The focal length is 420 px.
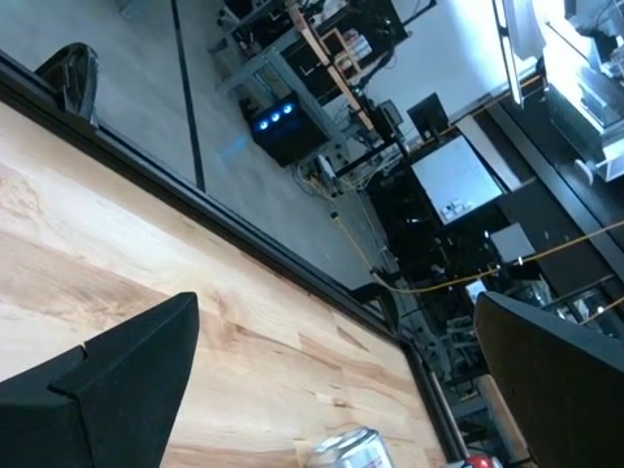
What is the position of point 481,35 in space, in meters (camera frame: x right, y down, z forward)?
(1.390, -1.626, 3.496)

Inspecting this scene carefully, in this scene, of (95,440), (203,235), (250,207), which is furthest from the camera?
(250,207)

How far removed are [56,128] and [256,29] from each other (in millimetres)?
2825

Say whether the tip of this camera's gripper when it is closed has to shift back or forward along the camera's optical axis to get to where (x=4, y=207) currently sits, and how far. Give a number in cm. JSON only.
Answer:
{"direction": "forward", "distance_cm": 10.3}

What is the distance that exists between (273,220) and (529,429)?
2.31m

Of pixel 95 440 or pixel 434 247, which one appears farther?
pixel 434 247

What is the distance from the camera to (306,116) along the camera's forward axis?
9.029ft

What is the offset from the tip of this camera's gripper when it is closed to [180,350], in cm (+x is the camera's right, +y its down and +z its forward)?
(-3.6, 0.5, -1.8)

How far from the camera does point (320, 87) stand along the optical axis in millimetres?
2724

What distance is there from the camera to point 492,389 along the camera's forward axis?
200.2 cm

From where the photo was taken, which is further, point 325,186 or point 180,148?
point 325,186

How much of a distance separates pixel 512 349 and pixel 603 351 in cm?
2.1

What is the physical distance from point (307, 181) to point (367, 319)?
266.9cm

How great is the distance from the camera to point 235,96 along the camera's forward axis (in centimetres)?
292.9

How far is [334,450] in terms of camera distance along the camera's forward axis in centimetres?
33.4

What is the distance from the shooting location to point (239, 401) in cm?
31.0

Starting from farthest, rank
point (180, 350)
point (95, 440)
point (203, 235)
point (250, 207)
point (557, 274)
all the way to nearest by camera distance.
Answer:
point (557, 274)
point (250, 207)
point (203, 235)
point (180, 350)
point (95, 440)

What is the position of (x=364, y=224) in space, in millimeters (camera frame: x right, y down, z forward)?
(456, -85, 3697)

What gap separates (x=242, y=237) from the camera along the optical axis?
0.43 meters

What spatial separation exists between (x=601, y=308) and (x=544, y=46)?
7.066ft

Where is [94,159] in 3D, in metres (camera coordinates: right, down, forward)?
(-0.153, -0.053, 0.291)

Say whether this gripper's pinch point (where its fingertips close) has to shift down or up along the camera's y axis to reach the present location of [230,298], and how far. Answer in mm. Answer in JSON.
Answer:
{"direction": "down", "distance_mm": 36}

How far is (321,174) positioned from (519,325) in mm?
3448

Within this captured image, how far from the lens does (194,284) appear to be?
32.8 centimetres

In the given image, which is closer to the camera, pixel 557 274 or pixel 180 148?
pixel 180 148

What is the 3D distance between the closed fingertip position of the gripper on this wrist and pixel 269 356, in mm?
287

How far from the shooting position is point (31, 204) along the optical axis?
228mm
